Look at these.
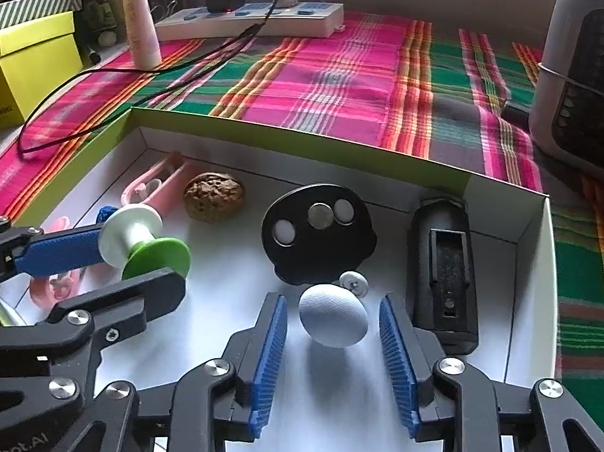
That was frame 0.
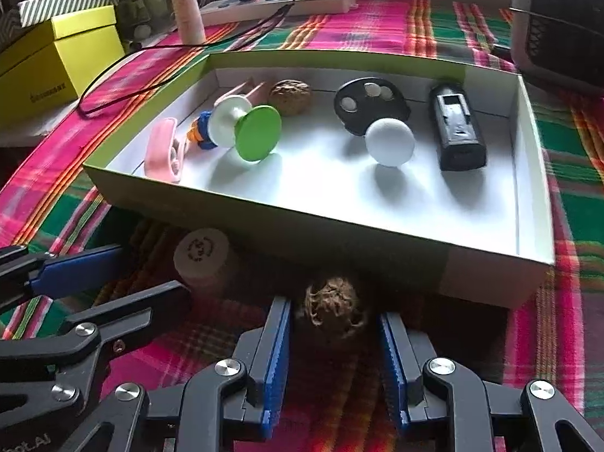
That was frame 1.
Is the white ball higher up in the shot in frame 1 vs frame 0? yes
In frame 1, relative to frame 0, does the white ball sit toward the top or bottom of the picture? top
